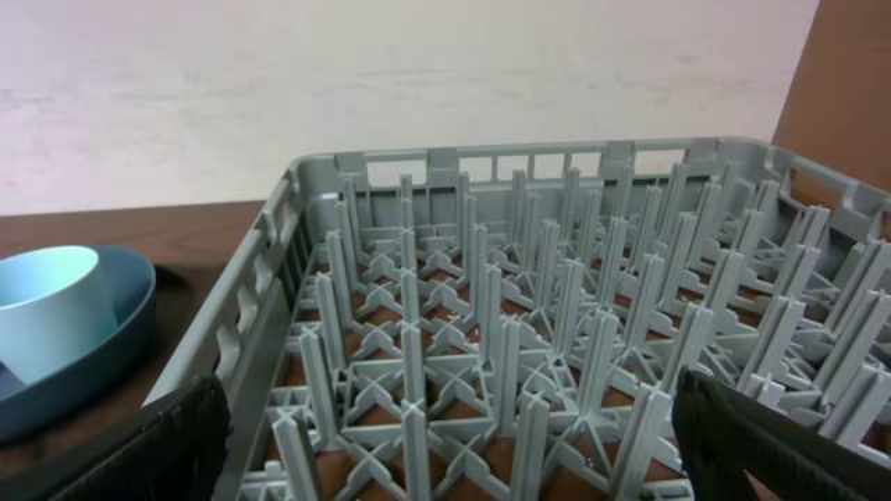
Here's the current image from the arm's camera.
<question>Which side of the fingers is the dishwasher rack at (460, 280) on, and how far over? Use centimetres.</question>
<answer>1.4 centimetres to the right.</answer>
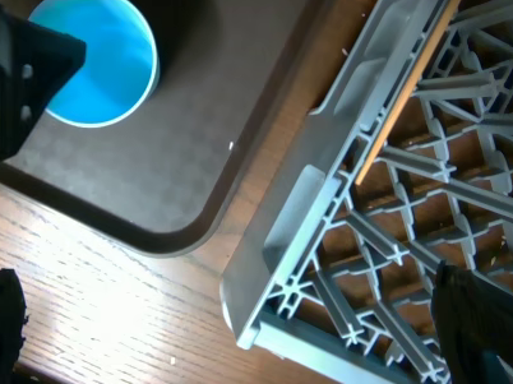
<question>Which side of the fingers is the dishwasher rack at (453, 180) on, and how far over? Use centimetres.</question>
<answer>17.0 centimetres to the right.</answer>
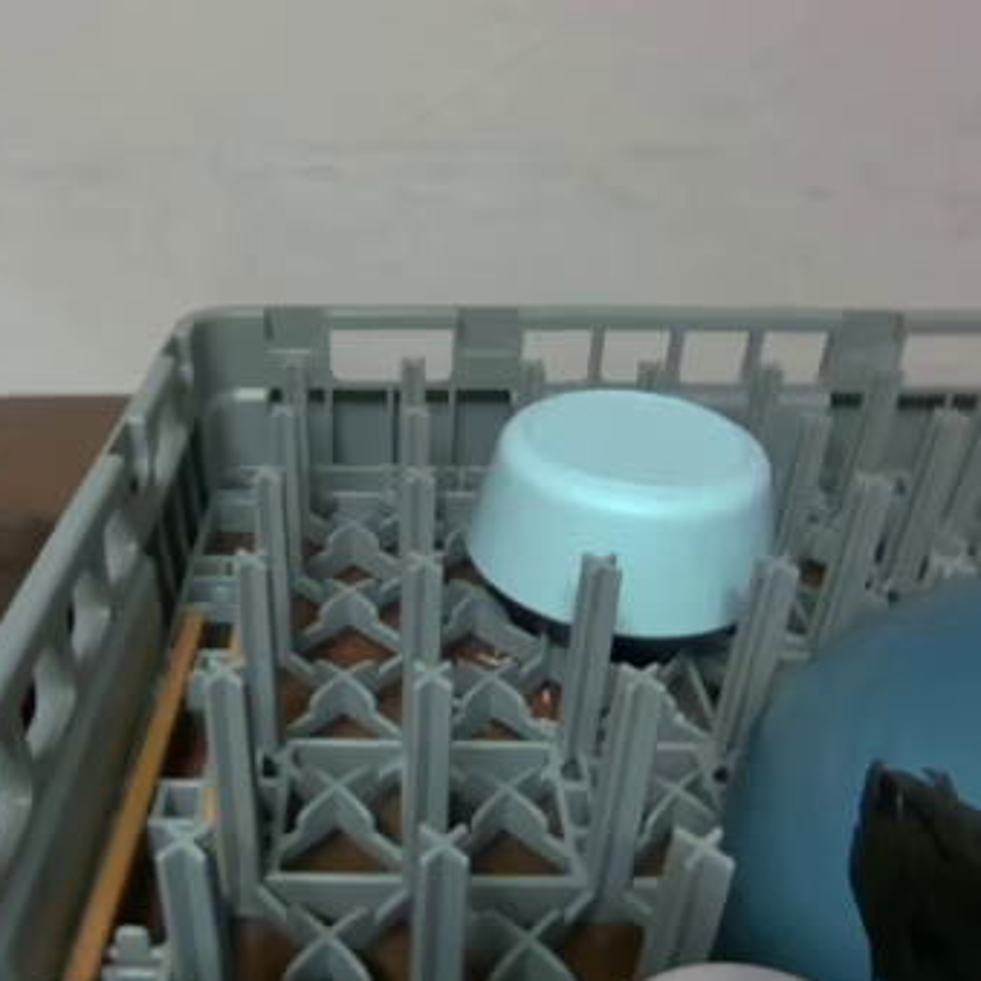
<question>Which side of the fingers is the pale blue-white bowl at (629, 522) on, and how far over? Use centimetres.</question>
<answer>8.4 centimetres to the right.</answer>
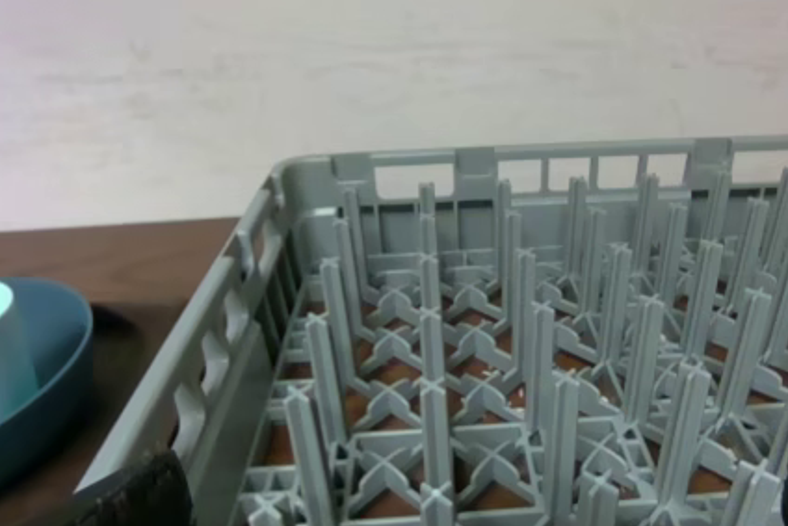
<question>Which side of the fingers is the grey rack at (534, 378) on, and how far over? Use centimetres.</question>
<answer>2.9 centimetres to the right.</answer>
